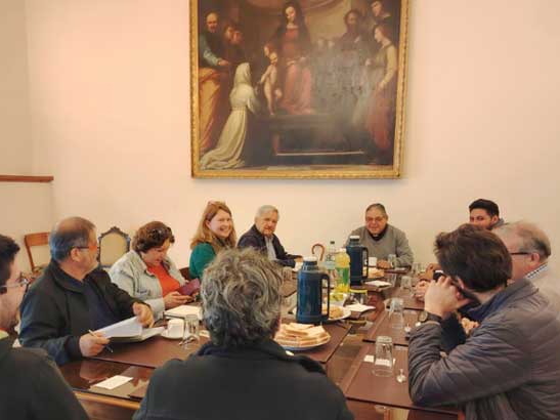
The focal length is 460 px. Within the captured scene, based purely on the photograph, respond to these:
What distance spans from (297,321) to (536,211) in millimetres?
2942

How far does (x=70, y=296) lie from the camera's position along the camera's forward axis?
5.89 ft

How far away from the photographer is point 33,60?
536 centimetres

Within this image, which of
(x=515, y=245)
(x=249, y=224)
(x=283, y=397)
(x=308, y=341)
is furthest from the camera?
(x=249, y=224)

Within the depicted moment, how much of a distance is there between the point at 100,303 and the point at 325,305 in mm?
1016

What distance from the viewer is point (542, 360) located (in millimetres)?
1295

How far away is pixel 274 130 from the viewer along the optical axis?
4540 mm

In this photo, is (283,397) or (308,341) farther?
(308,341)

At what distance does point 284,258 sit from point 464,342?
7.88 ft

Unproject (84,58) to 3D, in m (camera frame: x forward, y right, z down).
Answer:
(5.20, -2.26, -1.74)

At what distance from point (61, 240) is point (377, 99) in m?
3.21

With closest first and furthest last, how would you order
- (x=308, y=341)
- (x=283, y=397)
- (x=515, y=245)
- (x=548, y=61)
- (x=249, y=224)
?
(x=283, y=397) < (x=308, y=341) < (x=515, y=245) < (x=548, y=61) < (x=249, y=224)

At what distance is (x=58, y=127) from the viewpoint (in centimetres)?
534

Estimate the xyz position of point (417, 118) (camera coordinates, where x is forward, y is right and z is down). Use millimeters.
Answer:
(4237, 1232, -826)

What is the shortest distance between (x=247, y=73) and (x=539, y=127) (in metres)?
2.64

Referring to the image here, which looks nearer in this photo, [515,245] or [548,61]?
[515,245]

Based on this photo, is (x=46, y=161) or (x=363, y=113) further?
(x=46, y=161)

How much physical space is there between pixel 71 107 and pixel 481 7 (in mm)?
4386

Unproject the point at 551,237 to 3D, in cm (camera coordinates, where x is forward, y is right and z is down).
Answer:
(397, 225, 23)

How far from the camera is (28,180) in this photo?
5134 millimetres

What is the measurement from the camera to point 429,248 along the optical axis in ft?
14.1

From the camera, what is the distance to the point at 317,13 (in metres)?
4.33

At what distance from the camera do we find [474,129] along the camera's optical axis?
4.13m
